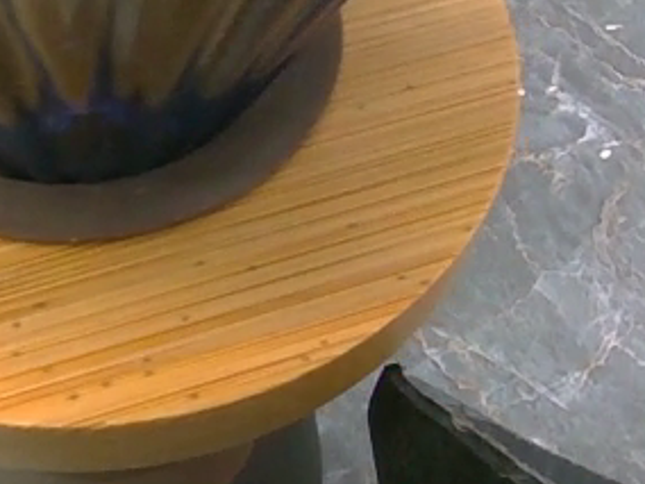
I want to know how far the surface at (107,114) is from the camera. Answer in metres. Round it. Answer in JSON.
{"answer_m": 0.08}

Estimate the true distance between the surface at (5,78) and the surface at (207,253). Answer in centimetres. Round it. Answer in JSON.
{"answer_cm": 3}

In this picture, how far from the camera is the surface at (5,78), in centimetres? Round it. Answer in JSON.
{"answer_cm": 7}

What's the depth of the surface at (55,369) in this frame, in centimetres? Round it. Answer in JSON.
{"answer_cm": 9}

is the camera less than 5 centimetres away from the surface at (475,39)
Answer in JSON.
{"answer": false}

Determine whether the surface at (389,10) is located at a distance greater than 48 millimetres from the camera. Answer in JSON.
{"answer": true}

